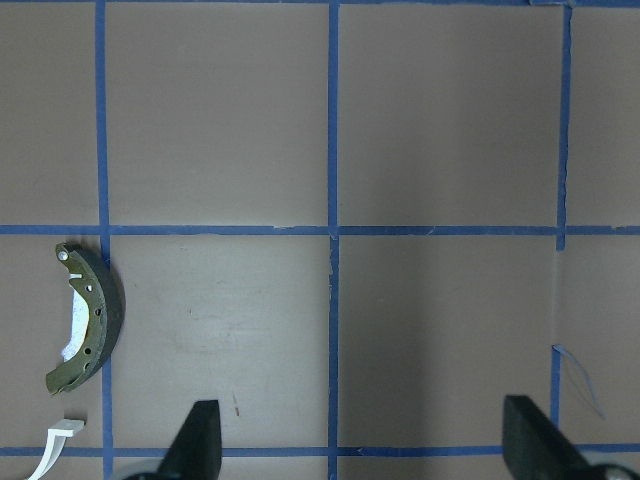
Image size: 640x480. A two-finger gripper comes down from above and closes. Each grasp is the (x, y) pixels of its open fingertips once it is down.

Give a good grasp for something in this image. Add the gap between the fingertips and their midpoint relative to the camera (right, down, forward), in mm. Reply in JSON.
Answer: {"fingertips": [[61, 312], [130, 331]], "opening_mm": 75, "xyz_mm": [-237, 84, 485]}

